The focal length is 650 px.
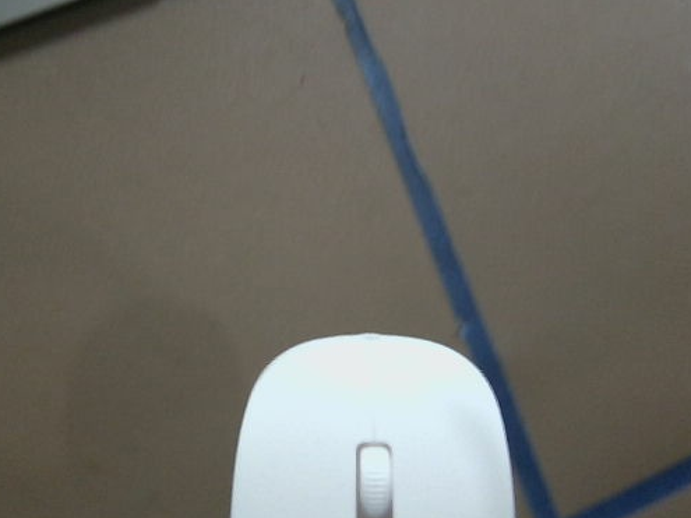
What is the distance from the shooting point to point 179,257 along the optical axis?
9.33 inches

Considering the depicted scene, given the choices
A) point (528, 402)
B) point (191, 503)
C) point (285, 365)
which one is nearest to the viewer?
point (285, 365)

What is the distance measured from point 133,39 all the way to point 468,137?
134mm

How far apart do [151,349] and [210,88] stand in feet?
0.331

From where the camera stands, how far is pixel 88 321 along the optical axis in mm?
228

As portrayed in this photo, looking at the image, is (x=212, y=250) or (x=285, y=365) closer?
(x=285, y=365)

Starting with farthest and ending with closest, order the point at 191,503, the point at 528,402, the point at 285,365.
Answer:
the point at 528,402 > the point at 191,503 > the point at 285,365

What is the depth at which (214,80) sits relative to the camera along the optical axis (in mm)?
248

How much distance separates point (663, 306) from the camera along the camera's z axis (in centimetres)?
26.3

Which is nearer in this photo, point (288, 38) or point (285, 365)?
point (285, 365)

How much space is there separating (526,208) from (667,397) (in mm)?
92

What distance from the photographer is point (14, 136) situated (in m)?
0.233

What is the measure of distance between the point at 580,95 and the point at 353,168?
99mm

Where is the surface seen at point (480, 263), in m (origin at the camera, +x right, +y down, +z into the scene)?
(0.053, 0.002, 0.255)

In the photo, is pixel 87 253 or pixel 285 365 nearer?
pixel 285 365

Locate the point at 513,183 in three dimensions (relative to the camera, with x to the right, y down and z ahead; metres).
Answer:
(0.066, -0.030, 0.261)

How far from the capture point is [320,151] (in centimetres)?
25.1

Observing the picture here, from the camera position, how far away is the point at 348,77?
257mm

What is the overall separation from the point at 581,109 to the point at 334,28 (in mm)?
105

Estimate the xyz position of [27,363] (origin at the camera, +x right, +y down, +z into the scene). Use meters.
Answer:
(-0.111, 0.037, 0.223)

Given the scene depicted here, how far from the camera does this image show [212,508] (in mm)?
227

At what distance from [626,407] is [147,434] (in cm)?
18.1

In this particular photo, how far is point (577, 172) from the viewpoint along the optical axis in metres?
0.266
